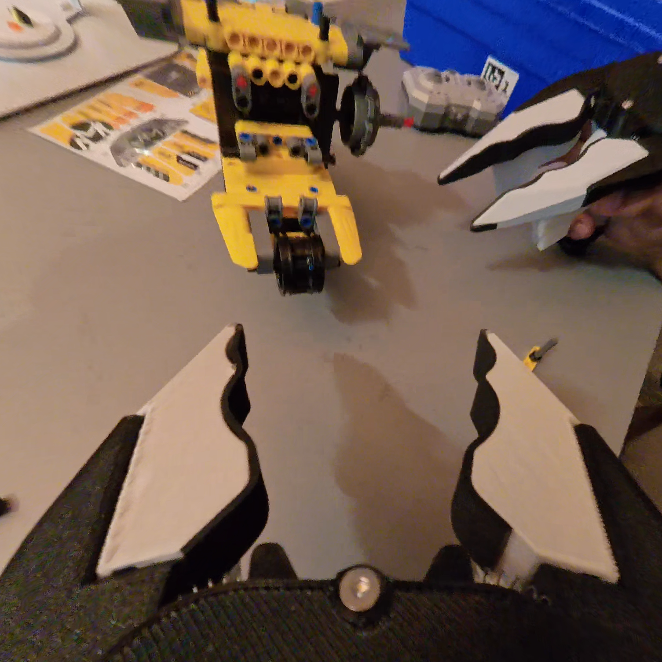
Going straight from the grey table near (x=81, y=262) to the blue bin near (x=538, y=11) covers 44.5cm.
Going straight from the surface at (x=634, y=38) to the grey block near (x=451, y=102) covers 30.1cm.
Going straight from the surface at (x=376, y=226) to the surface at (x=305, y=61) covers 13.2cm.
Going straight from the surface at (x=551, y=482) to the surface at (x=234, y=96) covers 19.8cm.
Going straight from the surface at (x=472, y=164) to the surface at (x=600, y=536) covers 24.5cm.
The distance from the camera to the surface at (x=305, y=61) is 18.7cm.
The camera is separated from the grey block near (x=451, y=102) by 36.7cm.
